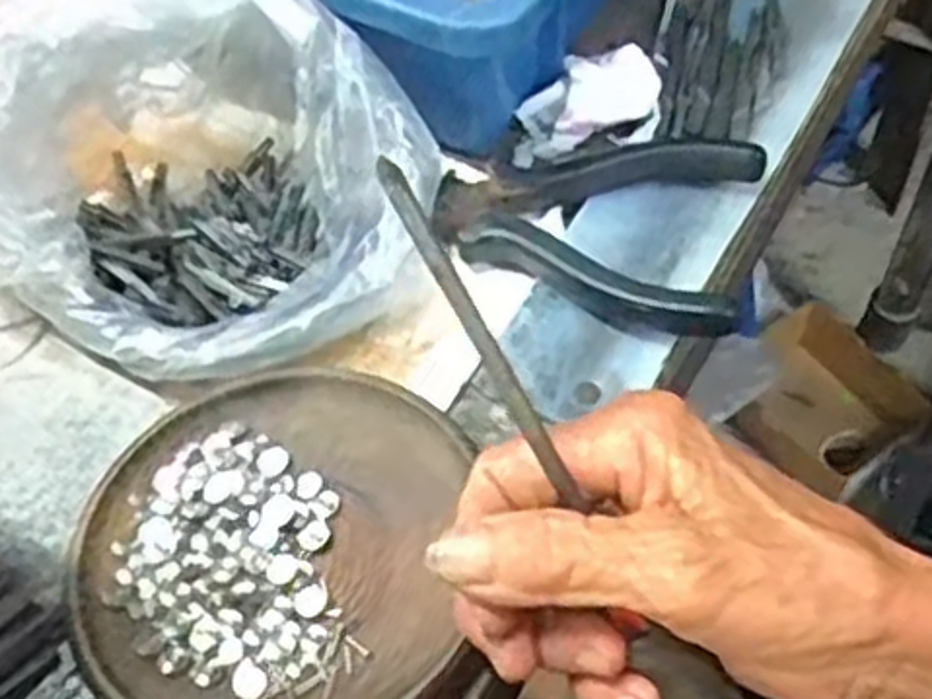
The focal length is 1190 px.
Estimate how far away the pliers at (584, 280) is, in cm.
39.4
